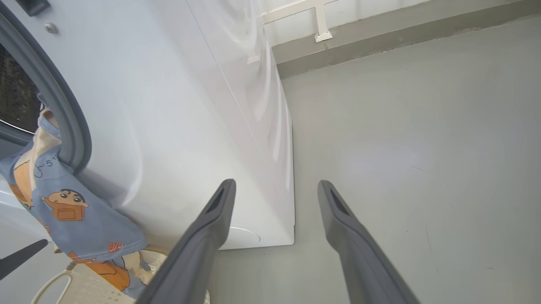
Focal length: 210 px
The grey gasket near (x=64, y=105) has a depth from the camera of twenty centimetres.
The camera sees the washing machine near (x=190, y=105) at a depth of seventeen centimetres.
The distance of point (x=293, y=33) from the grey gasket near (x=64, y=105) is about eighty-nine centimetres.
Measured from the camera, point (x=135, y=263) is thirty-four centimetres away.
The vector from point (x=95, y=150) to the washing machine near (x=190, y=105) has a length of seventeen centimetres.
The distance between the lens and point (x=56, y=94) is nineteen centimetres.
